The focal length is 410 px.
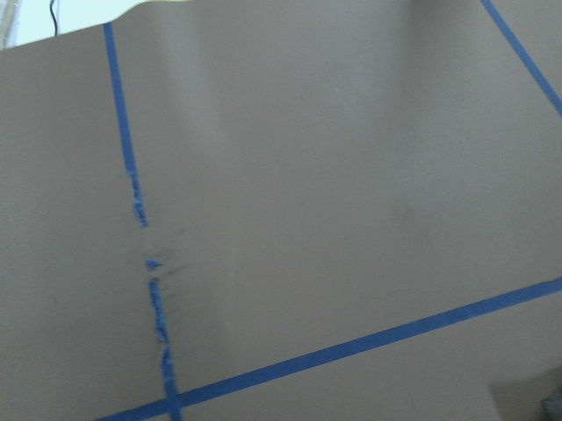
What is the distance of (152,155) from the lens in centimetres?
38.1

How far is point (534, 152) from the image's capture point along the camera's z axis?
35.8cm

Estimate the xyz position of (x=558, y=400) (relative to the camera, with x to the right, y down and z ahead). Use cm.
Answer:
(19.3, 13.1, 28.1)

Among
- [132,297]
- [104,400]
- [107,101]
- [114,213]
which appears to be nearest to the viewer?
[104,400]

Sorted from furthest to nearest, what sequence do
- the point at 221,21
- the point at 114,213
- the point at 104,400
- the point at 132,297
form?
1. the point at 221,21
2. the point at 114,213
3. the point at 132,297
4. the point at 104,400

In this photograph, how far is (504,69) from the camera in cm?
39.5

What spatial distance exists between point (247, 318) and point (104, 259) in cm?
13.3

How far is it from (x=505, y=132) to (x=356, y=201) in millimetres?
152

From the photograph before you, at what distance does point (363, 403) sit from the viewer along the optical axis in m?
0.289

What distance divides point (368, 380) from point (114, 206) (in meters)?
0.255

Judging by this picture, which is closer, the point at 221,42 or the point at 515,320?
the point at 515,320

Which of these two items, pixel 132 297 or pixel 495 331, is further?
pixel 132 297

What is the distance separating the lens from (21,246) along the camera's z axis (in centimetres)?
35.4

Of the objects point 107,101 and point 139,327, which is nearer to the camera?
point 139,327

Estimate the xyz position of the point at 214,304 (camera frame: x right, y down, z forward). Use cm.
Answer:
(-5.3, 7.3, 32.4)

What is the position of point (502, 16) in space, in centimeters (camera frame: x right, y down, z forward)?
(22.9, -20.4, 42.1)

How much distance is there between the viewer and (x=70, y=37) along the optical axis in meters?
0.446

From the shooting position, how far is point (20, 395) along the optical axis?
0.307 m

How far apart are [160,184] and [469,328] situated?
28.1cm

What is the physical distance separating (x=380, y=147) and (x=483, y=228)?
0.110m

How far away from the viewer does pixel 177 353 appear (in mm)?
311

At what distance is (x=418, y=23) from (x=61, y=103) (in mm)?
375

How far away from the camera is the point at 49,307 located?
1.087 feet
